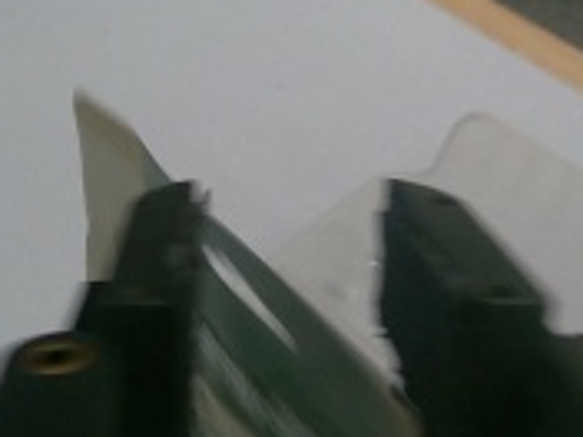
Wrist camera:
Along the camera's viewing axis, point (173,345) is 8 centimeters out.
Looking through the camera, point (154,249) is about 8 centimeters away.
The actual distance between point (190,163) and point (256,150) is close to 4 centimeters.
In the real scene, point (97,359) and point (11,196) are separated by 30 centimeters, point to point.
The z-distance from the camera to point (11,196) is 34 centimeters.
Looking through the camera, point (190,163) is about 37 centimeters away.
